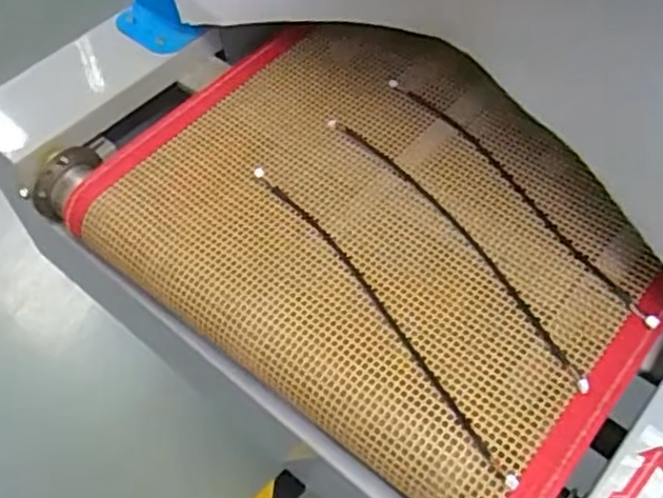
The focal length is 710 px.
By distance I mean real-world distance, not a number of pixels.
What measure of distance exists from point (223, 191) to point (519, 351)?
23.8cm

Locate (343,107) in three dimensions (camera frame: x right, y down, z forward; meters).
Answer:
(0.010, -0.114, 0.571)

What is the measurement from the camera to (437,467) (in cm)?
40.0

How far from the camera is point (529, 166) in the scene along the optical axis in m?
0.543

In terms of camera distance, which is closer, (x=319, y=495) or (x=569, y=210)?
(x=569, y=210)

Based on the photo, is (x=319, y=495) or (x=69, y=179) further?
(x=319, y=495)

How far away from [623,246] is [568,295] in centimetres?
6.1

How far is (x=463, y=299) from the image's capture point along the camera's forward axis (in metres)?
0.463

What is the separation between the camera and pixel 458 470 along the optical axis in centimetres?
39.7

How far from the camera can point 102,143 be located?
0.600m

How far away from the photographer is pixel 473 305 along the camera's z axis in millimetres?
461

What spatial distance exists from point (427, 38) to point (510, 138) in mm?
101

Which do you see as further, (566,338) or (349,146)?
(349,146)

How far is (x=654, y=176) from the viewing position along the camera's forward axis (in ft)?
1.386

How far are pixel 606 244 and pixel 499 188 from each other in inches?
3.36

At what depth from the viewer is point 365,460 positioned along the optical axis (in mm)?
428

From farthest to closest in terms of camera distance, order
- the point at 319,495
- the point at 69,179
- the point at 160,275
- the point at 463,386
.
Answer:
the point at 319,495, the point at 69,179, the point at 160,275, the point at 463,386

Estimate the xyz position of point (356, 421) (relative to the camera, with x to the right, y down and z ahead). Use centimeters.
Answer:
(1.5, 10.4, 42.4)

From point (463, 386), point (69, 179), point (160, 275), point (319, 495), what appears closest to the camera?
point (463, 386)

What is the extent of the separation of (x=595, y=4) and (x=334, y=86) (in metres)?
0.238

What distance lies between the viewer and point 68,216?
0.536 metres

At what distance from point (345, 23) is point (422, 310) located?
249 millimetres

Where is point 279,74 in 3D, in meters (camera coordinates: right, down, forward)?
(-0.044, -0.147, 0.595)
